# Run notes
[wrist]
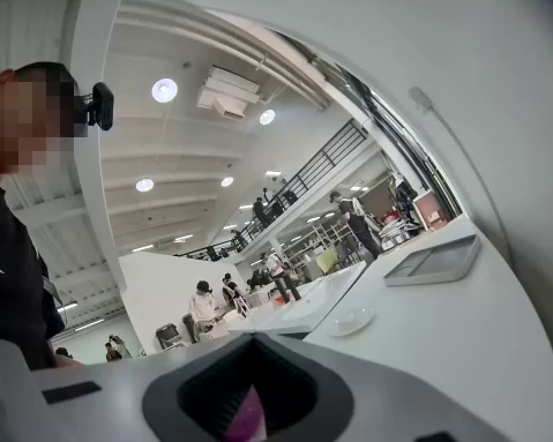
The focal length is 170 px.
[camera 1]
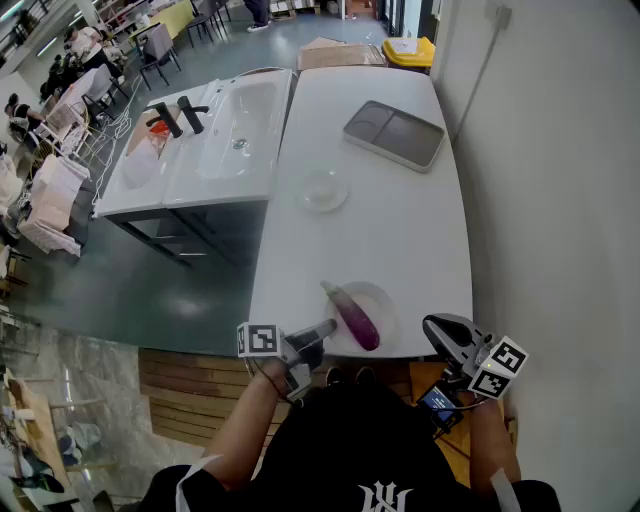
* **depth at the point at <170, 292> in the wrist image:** 4.0 metres
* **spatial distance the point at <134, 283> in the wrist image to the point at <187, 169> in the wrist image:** 4.0 metres
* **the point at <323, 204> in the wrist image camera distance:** 6.0 metres
